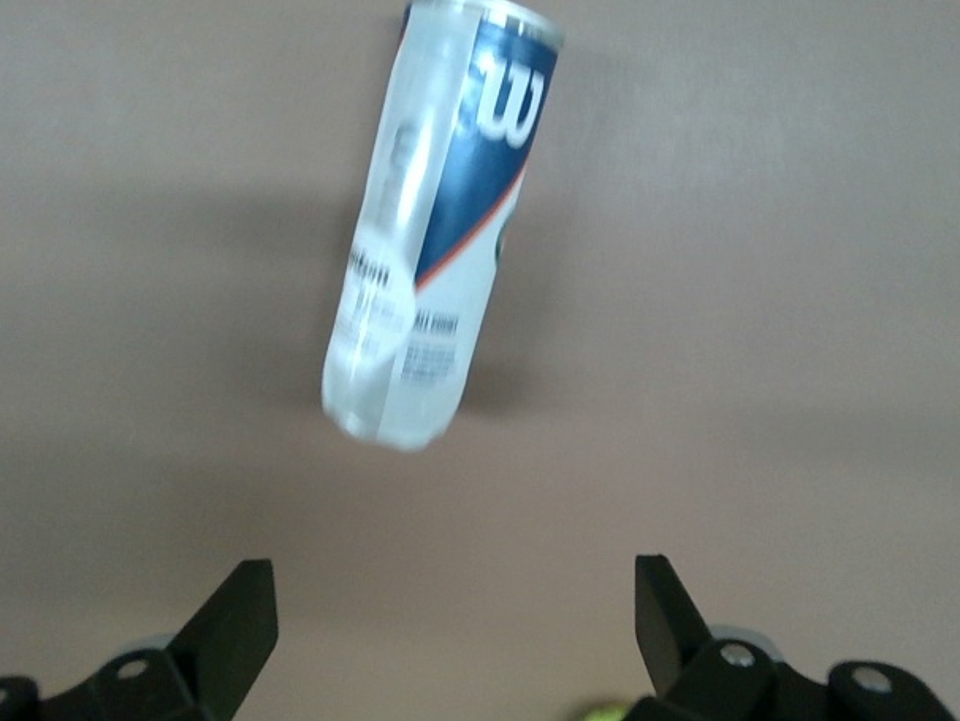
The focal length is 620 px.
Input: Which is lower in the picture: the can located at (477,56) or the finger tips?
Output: The finger tips.
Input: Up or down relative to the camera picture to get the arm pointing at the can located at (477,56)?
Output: Up.
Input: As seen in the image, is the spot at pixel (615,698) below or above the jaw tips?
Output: Below.
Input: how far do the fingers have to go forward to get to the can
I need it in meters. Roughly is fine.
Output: 0.10 metres.
